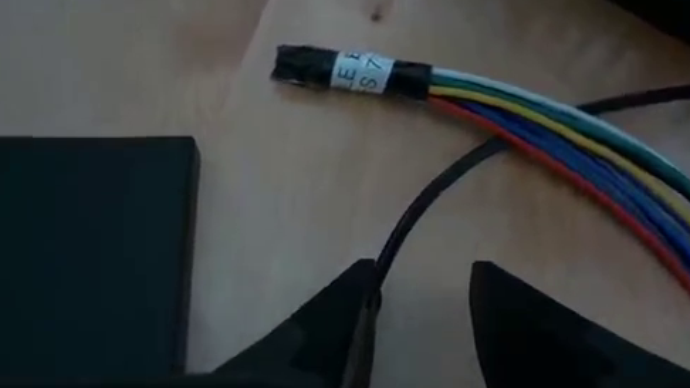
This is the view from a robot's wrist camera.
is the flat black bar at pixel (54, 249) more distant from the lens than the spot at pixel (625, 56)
no
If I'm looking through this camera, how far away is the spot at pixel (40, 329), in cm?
approx. 9.7 cm
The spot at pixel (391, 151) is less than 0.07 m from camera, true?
no
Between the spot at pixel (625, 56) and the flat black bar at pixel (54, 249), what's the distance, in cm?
approx. 18.5 cm
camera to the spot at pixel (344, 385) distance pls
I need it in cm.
approx. 7.0 cm
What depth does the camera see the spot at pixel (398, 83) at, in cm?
approx. 13.2 cm
